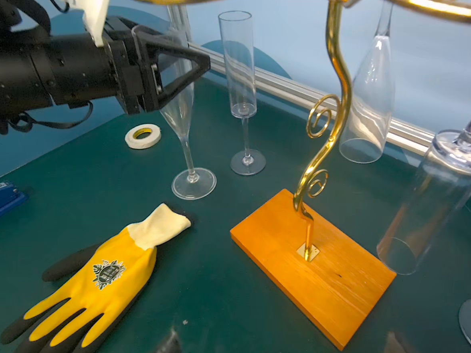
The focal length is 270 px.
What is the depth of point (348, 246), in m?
0.394
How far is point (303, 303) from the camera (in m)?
0.340
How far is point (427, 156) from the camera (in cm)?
22.4
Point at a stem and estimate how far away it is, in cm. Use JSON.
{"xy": [247, 146], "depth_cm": 52.4}
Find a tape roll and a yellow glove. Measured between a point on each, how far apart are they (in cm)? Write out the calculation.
Tape roll: at (137, 143), depth ≈ 58.6 cm
Yellow glove: at (97, 295), depth ≈ 34.3 cm
Difference across the image ≈ 23.7 cm
Depth difference = 58.6 − 34.3 = 24.3 cm
Total distance = √(difference across the image² + depth difference²) = √(23.7² + 24.3²) = 33.9 cm
